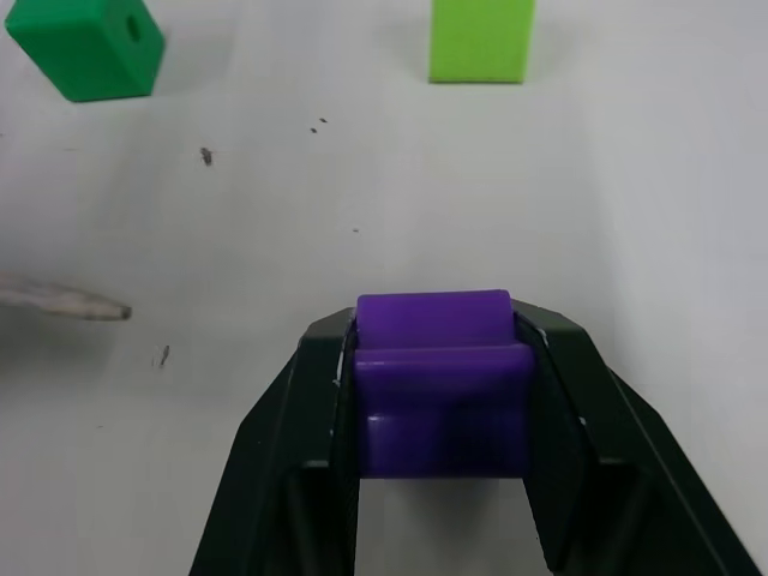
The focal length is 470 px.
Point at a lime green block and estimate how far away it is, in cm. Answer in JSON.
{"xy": [481, 36], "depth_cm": 13.8}
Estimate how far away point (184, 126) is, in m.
0.150
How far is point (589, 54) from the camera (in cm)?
14.3
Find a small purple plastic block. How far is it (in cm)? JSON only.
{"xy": [444, 372], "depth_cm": 7.2}
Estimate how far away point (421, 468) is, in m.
0.074
